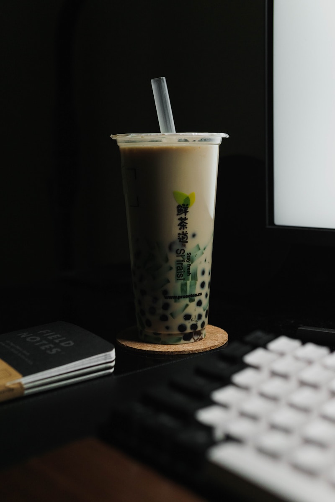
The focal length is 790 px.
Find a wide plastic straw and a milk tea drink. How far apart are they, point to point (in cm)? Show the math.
Wide plastic straw: at (163, 105), depth: about 62.8 cm
Milk tea drink: at (171, 231), depth: about 59.9 cm
Gap in the image plane: about 10.1 cm
Depth gap = 62.8 - 59.9 = 2.9 cm
Straight-line distance = sqrt(gap in the image plane^2 + depth gap^2) = sqrt(10.1^2 + 2.9^2) = 10.5 cm
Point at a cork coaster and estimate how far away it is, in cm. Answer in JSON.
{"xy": [176, 349], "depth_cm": 60.0}
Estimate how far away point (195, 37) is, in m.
0.796
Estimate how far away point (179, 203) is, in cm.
59.5
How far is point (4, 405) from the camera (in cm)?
50.4
